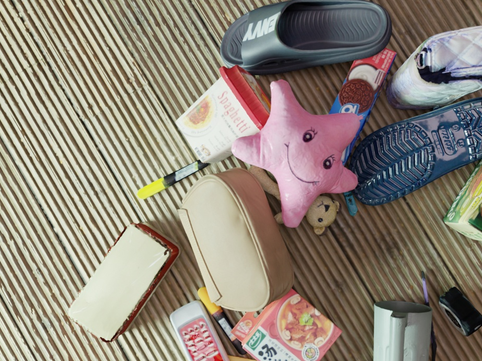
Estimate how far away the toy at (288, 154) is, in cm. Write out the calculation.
Endpoints: (271, 82), (352, 190)
Physical size ≈ 18.5 cm
Size in pixels = √((352 - 271)² + (190 - 82)²) = 135 px
Focal length ≈ 480 px
Depth = focal length · physical size / size in pixels = 480 · 18.5 / 135 = 65.8 cm
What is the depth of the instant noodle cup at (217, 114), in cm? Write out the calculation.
Endpoints: (255, 79), (194, 152)
Physical size ≈ 14.4 cm
Size in pixels = √((255 - 194)² + (152 - 79)²) = 95 px
Depth = focal length · physical size / size in pixels = 480 · 14.4 / 95 = 72.8 cm
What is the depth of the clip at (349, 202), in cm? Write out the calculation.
Endpoints: (347, 191), (354, 216)
Physical size ≈ 3.9 cm
Size in pixels = √((354 - 347)² + (216 - 191)²) = 26 px
Depth = focal length · physical size / size in pixels = 480 · 3.9 / 26 = 72.0 cm
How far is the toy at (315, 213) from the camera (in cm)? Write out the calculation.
Endpoints: (248, 169), (341, 209)
Physical size ≈ 15.3 cm
Size in pixels = √((341 - 248)² + (209 - 169)²) = 101 px
Depth = focal length · physical size / size in pixels = 480 · 15.3 / 101 = 72.7 cm
